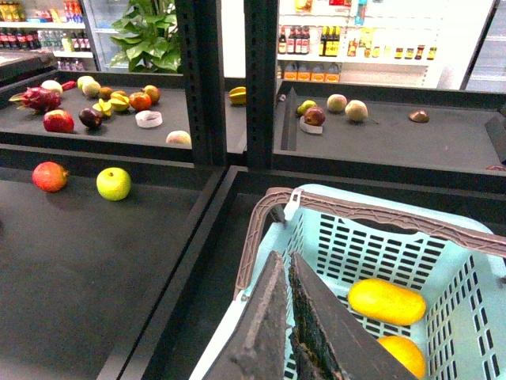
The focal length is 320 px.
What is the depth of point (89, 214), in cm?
77.2
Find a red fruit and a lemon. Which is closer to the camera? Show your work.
Red fruit: at (50, 176), depth ≈ 81.8 cm
Lemon: at (403, 354), depth ≈ 42.9 cm
Comparison: 42.9 < 81.8
Answer: lemon
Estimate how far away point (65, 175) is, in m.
0.849
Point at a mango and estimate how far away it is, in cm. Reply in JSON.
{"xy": [387, 300], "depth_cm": 49.9}
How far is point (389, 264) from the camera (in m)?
0.530
